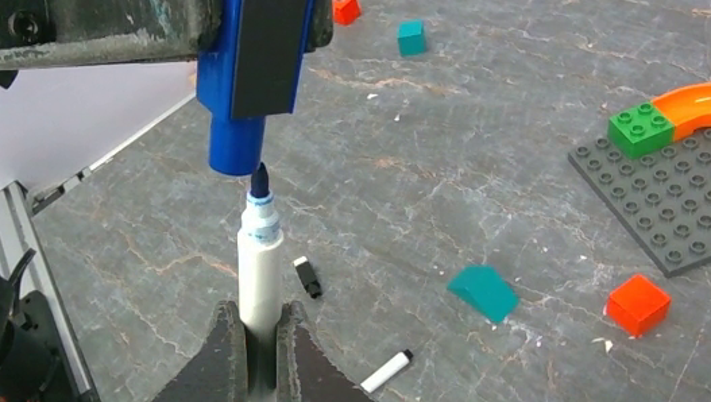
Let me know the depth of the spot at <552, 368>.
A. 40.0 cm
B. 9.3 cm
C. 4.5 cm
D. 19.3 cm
A

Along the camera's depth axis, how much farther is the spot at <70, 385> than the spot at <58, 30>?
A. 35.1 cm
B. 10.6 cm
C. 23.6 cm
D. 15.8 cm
A

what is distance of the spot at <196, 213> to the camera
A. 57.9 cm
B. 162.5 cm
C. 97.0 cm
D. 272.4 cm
A

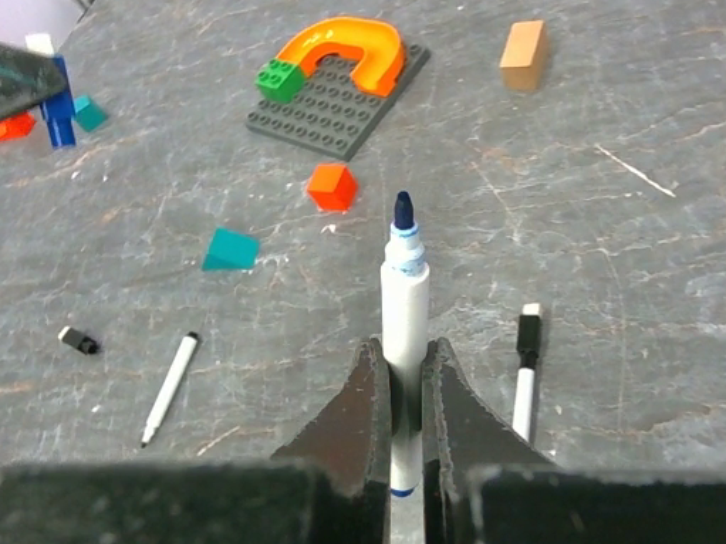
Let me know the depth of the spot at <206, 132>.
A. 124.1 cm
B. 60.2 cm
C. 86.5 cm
B

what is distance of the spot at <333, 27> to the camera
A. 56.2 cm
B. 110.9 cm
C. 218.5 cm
A

